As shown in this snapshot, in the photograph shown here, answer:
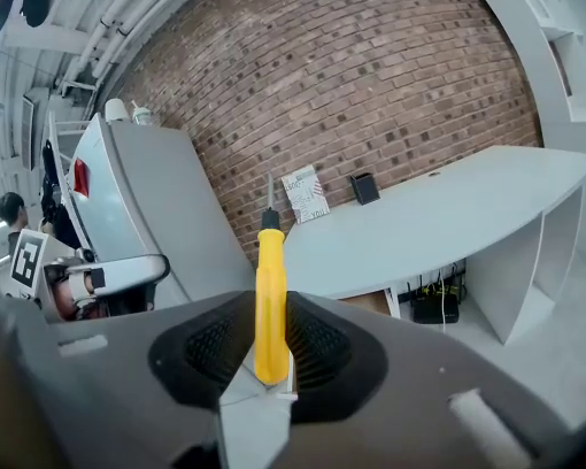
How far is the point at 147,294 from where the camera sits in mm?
157

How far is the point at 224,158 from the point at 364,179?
75.8 cm

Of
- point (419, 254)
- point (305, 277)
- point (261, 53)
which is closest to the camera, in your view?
point (419, 254)

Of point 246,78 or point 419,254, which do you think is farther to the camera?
point 246,78

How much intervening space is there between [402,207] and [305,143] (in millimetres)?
533

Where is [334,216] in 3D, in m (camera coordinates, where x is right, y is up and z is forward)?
(0.188, 0.077, 0.763)

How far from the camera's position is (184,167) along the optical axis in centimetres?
71.9

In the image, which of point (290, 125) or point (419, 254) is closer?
point (419, 254)

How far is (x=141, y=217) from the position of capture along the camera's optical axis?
0.46 metres

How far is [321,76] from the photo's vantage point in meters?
0.62

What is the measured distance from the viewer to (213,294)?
2.310 ft

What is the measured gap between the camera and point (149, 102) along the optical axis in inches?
30.83

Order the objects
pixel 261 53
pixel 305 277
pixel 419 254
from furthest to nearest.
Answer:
pixel 261 53, pixel 305 277, pixel 419 254

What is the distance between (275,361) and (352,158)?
860 millimetres

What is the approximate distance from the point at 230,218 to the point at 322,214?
1.901ft

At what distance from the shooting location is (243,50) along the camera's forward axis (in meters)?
0.59

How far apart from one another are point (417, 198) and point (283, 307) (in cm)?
66.7

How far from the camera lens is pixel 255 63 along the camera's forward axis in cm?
62.8

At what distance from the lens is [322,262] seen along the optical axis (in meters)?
0.49

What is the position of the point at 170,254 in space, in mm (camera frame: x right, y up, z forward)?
(-449, -87, 554)

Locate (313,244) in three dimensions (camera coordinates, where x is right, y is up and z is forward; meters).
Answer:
(0.072, -0.035, 0.621)

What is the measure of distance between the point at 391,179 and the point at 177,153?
3.544 feet

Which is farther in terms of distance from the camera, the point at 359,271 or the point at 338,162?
the point at 338,162
